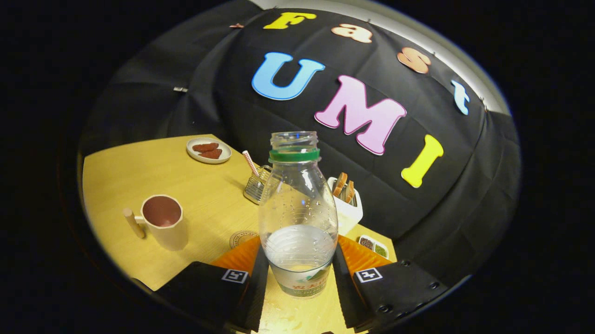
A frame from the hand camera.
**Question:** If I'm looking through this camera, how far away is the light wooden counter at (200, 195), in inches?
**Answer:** About 14.2 inches.

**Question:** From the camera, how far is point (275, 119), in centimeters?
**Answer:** About 63.9 centimeters.

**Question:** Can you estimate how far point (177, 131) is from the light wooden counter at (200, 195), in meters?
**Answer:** About 0.801 meters.

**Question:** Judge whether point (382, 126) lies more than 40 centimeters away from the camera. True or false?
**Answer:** True.

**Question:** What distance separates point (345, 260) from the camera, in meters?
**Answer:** About 0.090 meters.

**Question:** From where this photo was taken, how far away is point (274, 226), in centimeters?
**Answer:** About 9.2 centimeters.

